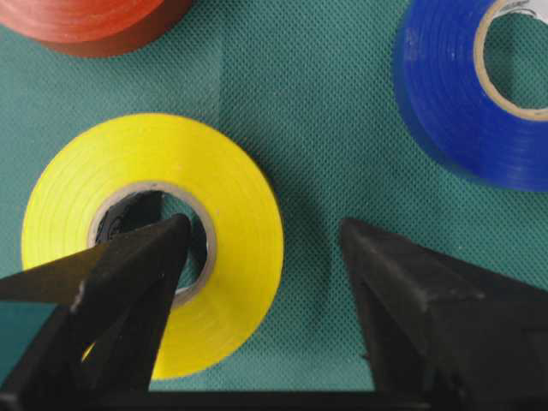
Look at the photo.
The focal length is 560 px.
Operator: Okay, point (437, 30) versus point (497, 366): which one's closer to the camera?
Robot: point (497, 366)
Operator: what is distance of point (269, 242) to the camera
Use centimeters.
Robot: 15.5 centimeters
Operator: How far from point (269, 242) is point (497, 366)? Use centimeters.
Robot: 8.4 centimeters
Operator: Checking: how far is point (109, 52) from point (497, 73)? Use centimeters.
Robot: 11.8 centimeters
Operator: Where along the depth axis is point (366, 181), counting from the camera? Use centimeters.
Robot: 17.2 centimeters
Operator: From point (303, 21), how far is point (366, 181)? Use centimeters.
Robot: 5.3 centimeters
